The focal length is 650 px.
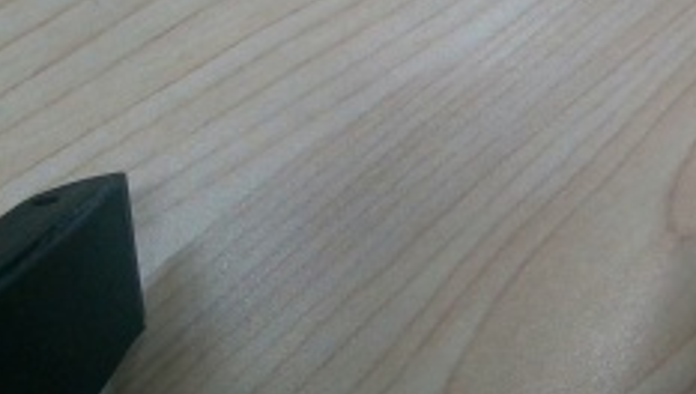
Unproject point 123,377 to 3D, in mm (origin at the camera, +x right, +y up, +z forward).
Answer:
(-32, -26, 98)

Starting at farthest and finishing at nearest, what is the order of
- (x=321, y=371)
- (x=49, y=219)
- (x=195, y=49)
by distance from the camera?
1. (x=195, y=49)
2. (x=321, y=371)
3. (x=49, y=219)

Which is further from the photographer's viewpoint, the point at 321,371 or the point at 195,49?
the point at 195,49

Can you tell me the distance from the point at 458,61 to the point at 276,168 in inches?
1.49

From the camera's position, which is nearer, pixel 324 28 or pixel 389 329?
pixel 389 329

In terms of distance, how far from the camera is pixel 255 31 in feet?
0.39

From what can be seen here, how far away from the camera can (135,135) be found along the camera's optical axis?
11.3cm

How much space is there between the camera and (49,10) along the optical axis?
12.4cm

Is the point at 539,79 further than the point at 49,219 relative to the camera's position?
Yes

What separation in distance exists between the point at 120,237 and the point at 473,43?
2.72 inches

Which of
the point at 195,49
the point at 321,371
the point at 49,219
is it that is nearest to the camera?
the point at 49,219

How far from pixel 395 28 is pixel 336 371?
0.203 ft

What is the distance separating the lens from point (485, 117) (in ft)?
0.36

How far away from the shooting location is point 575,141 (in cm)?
10.8

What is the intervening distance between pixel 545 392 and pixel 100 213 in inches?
2.57

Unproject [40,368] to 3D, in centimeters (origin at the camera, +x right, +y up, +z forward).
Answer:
(-3.2, -1.8, 7.0)

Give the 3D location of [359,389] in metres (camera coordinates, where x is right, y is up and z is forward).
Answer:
(0.002, -0.028, 0.095)

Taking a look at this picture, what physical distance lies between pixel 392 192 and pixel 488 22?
3.9 cm

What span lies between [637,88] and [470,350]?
0.184ft

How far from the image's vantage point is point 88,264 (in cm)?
7.8

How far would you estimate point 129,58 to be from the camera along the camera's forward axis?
119mm

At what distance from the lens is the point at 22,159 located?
0.369 ft

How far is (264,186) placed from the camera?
0.11 metres
